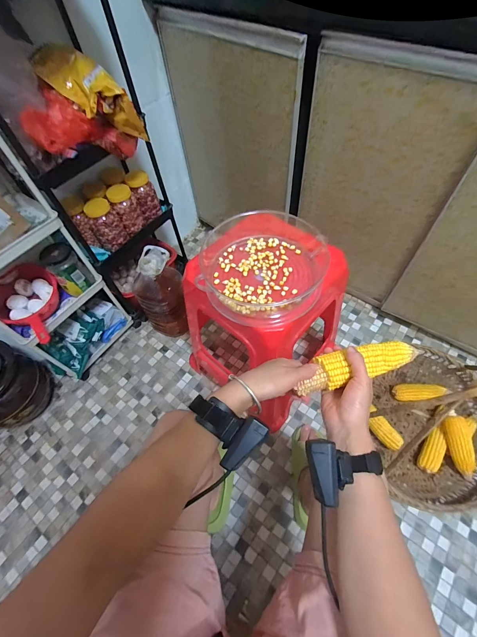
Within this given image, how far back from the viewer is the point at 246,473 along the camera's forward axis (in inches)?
33.03

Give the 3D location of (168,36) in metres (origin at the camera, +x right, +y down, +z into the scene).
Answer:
(-0.198, -0.803, 0.856)

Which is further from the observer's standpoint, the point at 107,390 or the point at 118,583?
the point at 107,390

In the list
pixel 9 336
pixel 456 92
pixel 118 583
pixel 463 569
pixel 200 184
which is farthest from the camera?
pixel 200 184

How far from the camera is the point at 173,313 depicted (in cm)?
101.5

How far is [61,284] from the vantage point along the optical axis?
0.85 meters

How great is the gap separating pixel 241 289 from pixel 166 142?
82.4cm

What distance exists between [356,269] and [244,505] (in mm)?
876

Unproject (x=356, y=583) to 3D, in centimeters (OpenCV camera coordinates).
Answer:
(12.4, 27.8, 28.8)

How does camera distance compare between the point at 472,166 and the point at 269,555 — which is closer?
the point at 472,166

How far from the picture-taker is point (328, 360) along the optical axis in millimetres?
423

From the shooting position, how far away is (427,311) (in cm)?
92.6

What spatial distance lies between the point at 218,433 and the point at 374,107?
2.509 ft

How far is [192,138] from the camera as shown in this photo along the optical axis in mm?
1116

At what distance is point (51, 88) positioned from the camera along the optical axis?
684mm

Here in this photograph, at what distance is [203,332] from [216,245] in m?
0.49

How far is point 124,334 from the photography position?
43.95 inches

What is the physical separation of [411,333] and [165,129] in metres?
1.16

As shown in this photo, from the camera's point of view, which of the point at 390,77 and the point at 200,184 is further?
the point at 200,184

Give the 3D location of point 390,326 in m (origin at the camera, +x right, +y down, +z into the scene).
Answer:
(0.570, 0.034, 1.060)

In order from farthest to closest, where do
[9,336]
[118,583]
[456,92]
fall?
[9,336], [456,92], [118,583]

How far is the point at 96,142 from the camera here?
0.70 metres

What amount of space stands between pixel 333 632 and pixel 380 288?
963 millimetres
